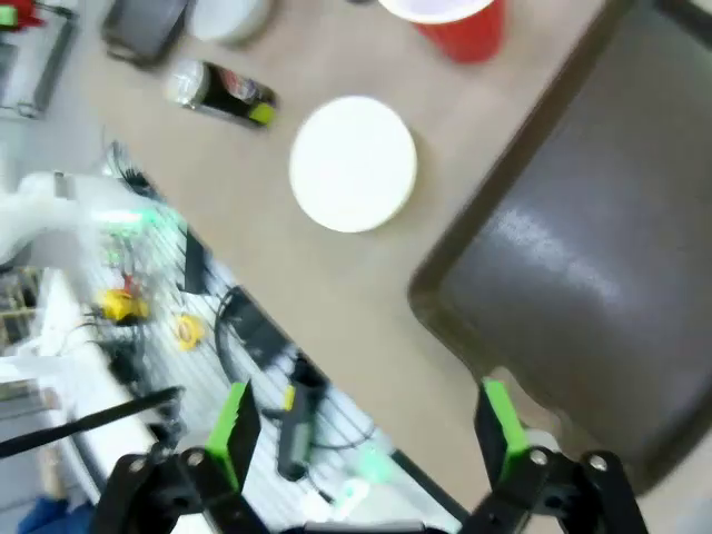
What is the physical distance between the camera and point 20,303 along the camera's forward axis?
204.8 cm

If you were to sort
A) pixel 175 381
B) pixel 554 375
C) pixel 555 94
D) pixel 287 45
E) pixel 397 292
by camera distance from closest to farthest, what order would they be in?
pixel 555 94, pixel 554 375, pixel 397 292, pixel 287 45, pixel 175 381

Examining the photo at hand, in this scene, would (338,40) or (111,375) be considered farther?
(111,375)

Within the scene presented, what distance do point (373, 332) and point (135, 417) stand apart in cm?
70.8

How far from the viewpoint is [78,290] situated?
3.038 ft

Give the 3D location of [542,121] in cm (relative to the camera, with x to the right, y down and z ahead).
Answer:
(15.0, -12.4, 28.7)

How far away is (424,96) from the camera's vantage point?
34.0 cm

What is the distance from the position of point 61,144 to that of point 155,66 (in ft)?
10.147

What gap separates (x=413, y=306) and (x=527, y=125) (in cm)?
17.5

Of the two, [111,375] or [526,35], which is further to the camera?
[111,375]

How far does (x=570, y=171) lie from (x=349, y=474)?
0.517 metres

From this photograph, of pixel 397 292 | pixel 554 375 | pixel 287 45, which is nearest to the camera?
pixel 554 375

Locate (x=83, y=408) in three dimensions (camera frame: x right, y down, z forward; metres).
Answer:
(-0.748, 0.367, 0.884)

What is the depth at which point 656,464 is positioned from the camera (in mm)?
249

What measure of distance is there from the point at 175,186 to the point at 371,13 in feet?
1.100

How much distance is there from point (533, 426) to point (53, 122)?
405.8 cm

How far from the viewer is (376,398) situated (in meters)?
0.386

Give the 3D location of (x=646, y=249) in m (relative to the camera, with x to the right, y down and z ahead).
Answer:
(0.231, -0.020, 0.263)

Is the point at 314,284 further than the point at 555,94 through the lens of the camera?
Yes

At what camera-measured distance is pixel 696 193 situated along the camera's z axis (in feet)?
0.777

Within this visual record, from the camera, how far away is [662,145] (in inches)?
9.74

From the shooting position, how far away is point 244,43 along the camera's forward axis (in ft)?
1.416

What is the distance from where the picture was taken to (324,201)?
0.340m
